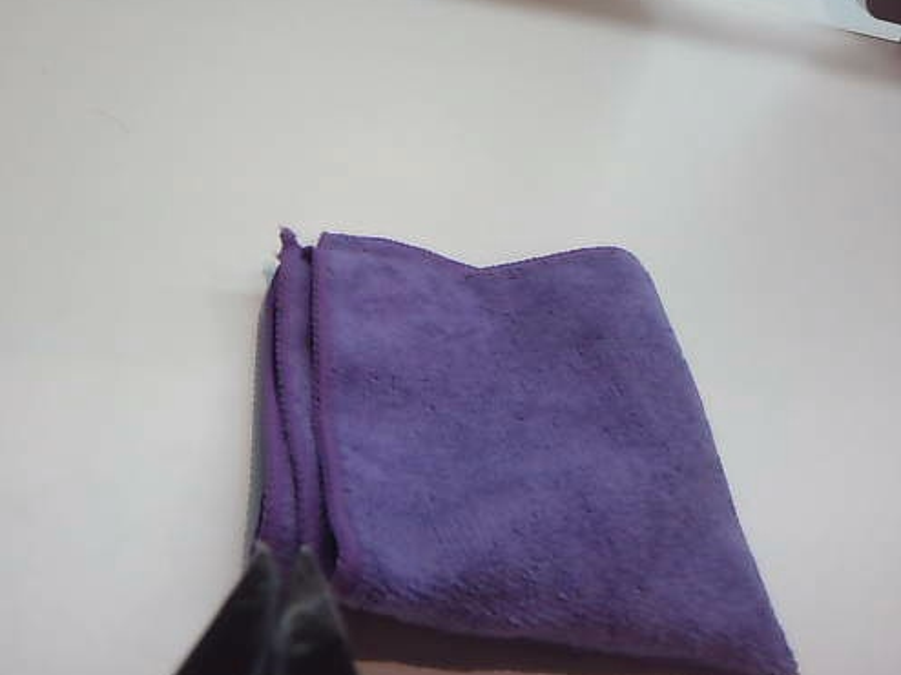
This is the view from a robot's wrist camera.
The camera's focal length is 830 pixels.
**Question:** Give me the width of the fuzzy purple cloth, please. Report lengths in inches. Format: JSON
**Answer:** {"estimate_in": 5.6}

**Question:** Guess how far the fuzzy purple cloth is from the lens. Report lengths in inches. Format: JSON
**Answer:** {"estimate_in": 9.7}

